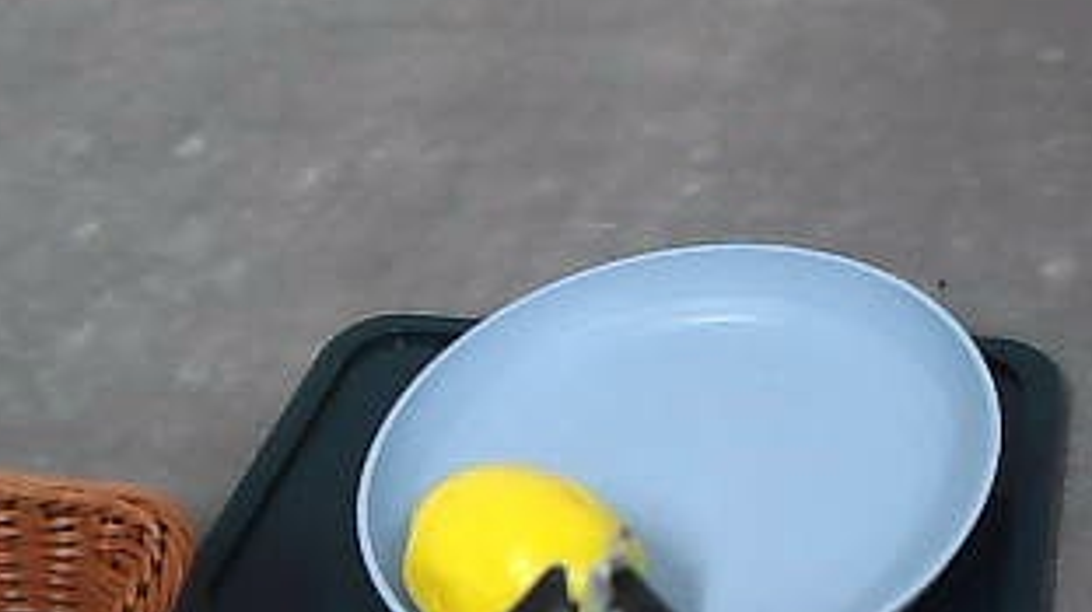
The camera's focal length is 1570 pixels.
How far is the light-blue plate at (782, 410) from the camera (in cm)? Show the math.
Actual size ≈ 19.2 cm
Edge pixels: (381, 433), (988, 483)
Size in the image = √((988 − 381)² + (483 − 433)²) = 609 px
Distance from the camera = focal length × actual size / size in the image = 1570 × 19.2 / 609 = 49.5 cm
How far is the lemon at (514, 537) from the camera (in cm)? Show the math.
Actual size ≈ 5.8 cm
Edge pixels: (406, 585), (598, 501)
Size in the image = √((598 − 406)² + (585 − 501)²) = 210 px
Distance from the camera = focal length × actual size / size in the image = 1570 × 5.8 / 210 = 43.4 cm
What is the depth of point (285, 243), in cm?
66.6
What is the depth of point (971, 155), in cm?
62.8
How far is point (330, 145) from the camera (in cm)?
72.3
